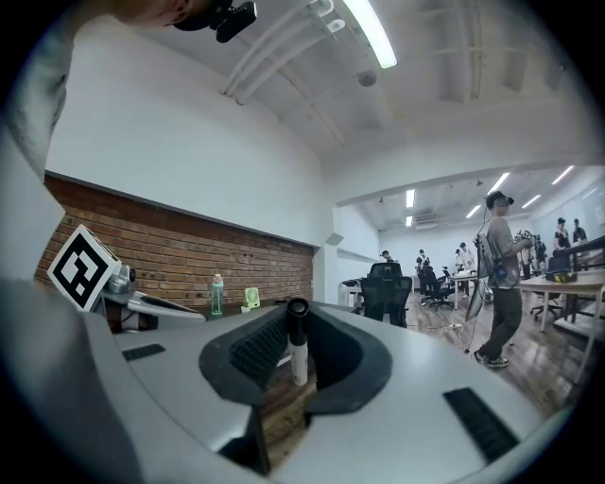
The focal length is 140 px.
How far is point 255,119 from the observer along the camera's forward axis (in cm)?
133.9

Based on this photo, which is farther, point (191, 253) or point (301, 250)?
point (301, 250)

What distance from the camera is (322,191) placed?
7.645ft

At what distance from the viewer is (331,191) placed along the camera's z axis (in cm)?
225.8

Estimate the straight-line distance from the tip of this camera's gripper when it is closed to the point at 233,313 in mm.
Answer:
1038

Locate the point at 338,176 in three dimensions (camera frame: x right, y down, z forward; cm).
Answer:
(62.2, -103.0, 220.7)

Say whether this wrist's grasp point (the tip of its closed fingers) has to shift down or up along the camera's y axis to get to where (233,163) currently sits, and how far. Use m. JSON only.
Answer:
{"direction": "up", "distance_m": 0.723}

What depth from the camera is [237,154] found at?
114.6 cm

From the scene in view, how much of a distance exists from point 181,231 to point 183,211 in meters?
0.161

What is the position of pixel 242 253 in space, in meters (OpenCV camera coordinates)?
(-0.542, 0.140, 1.263)

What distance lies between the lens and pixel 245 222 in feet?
3.845

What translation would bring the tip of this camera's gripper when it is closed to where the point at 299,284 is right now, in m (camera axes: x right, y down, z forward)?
(-0.019, 0.543, 1.717)

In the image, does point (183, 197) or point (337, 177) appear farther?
point (337, 177)

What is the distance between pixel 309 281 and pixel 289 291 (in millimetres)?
426

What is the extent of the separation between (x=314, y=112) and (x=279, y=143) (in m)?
0.724

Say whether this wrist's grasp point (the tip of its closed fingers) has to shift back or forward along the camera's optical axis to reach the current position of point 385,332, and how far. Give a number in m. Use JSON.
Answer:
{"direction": "back", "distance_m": 0.042}

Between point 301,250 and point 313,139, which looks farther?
point 313,139

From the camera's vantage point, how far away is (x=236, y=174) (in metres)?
1.131

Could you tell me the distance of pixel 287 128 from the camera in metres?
1.814

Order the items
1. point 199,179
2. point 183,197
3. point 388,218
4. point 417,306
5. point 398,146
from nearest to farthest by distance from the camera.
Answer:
point 183,197
point 199,179
point 398,146
point 417,306
point 388,218

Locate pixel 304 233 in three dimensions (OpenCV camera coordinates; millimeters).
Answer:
(47, -72, 1816)

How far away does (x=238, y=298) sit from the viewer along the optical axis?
1.167m

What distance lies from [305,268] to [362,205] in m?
3.051

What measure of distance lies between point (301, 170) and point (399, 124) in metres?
1.770

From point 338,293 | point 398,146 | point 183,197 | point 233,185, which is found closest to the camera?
point 183,197

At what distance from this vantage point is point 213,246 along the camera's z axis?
1055mm

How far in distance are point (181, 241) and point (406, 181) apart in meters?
2.468
